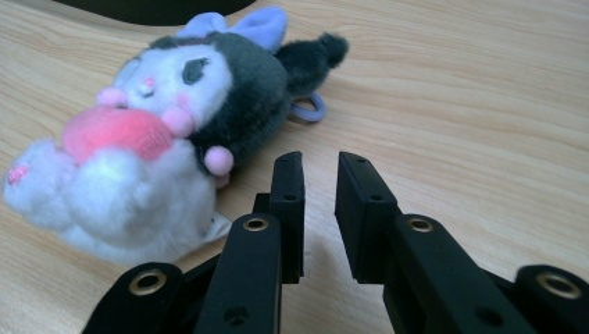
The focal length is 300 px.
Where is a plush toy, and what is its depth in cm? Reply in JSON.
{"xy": [115, 189], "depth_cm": 7.4}
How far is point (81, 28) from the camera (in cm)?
19.7
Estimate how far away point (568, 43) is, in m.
0.21
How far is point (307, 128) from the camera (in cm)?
15.5
